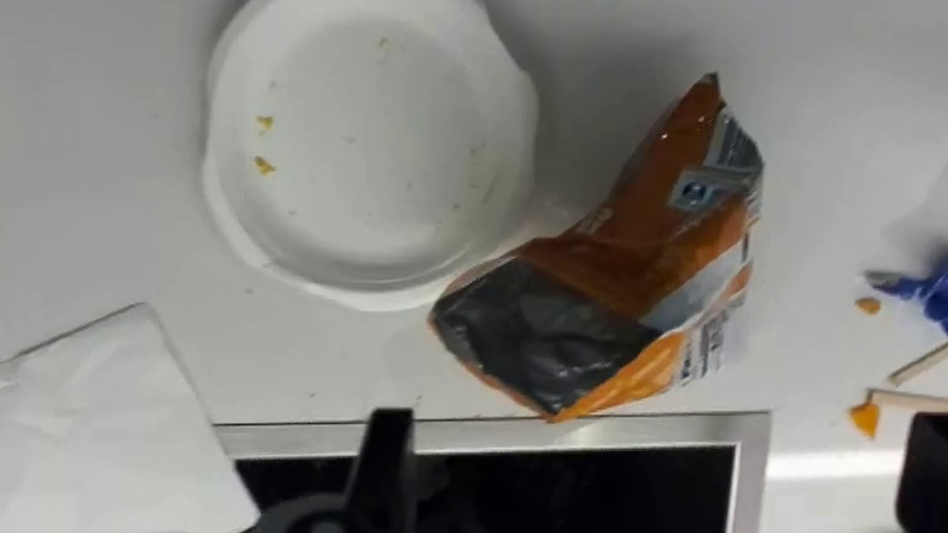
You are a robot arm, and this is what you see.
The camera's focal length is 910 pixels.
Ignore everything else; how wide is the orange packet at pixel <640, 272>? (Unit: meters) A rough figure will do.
0.14 m
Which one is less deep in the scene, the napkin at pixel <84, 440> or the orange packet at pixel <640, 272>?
the orange packet
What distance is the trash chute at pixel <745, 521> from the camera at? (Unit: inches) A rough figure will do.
19 in
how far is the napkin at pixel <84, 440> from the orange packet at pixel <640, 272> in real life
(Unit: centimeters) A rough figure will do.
28 cm
